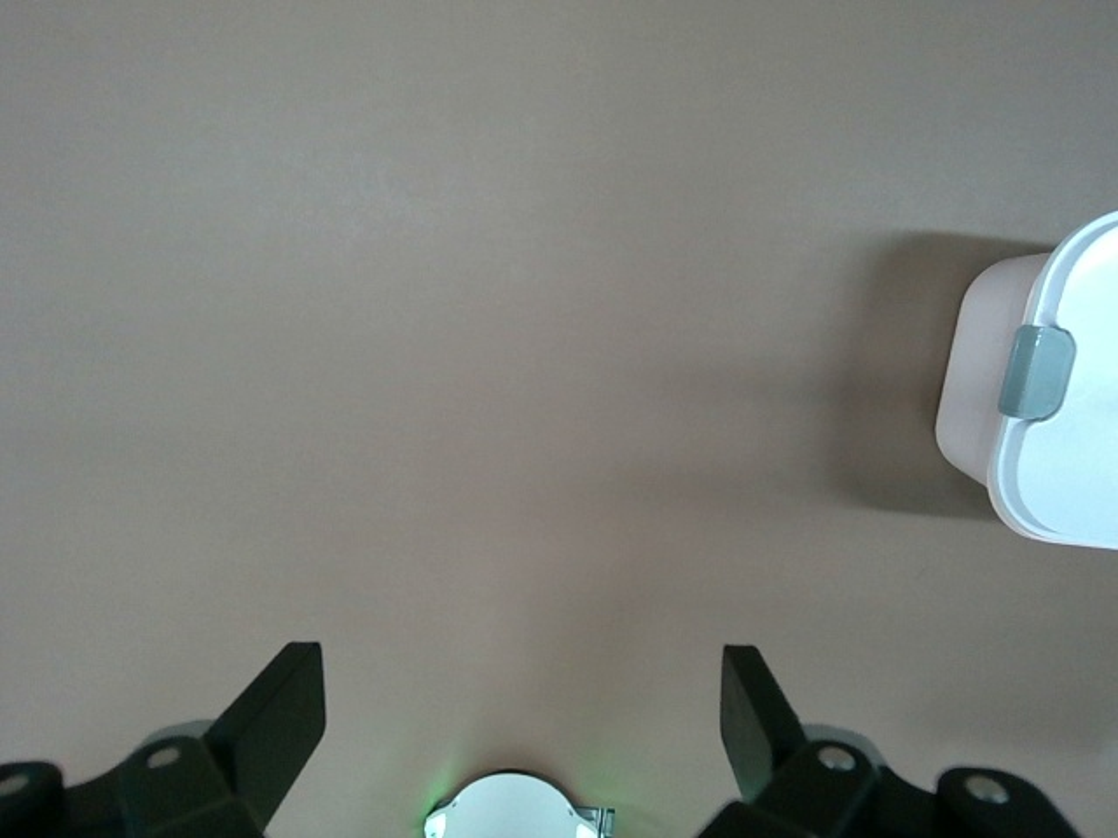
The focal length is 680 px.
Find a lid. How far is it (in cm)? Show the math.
Pixel: (1054, 463)
Opposite edges: (1053, 254), (1053, 540)
Size in pixels = 540 − 254 = 286 px
Physical size ≈ 20.7 cm
Depth = focal length × physical size ÷ size in pixels = 680 × 20.7 ÷ 286 = 49.2 cm
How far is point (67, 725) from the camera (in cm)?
71.3
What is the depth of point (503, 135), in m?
0.582
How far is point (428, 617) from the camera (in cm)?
68.3
